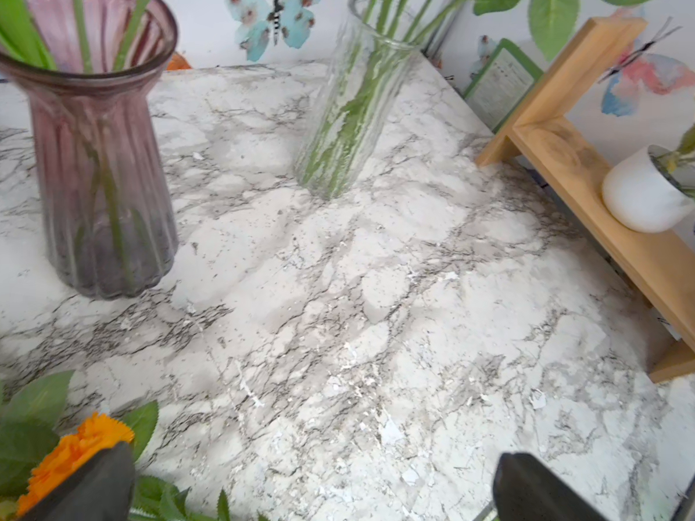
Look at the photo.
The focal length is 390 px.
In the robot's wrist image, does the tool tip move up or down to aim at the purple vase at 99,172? up
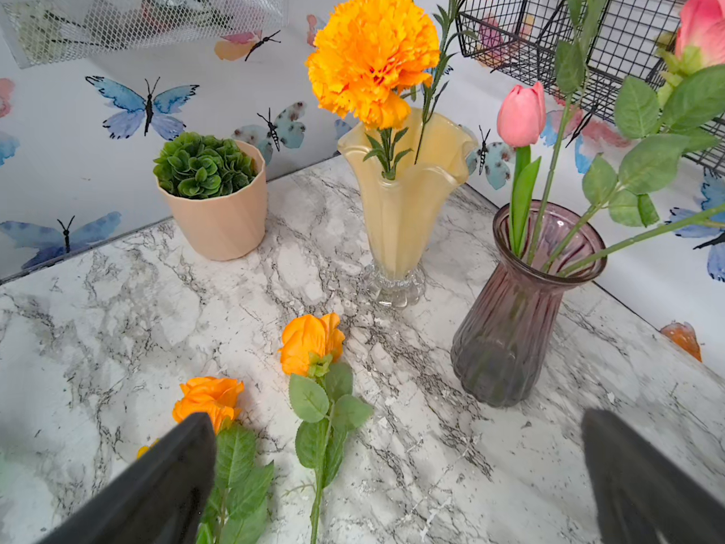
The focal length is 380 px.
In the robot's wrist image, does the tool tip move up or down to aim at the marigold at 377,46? up
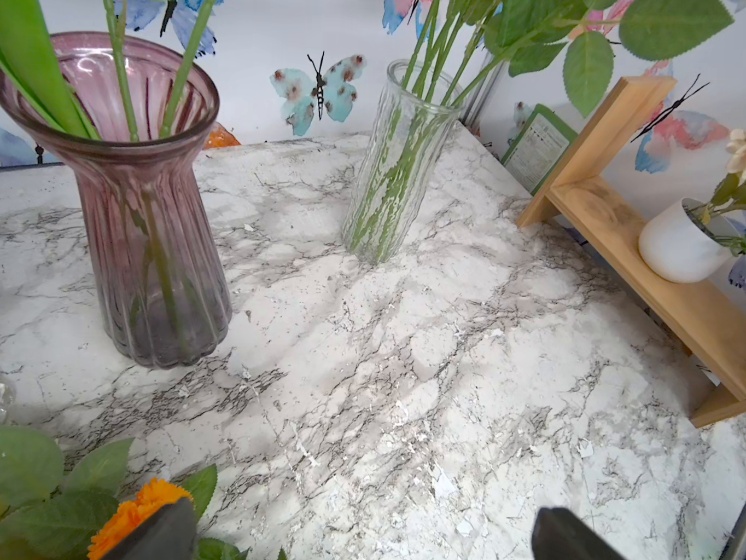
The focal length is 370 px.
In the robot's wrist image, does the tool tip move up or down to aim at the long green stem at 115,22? up
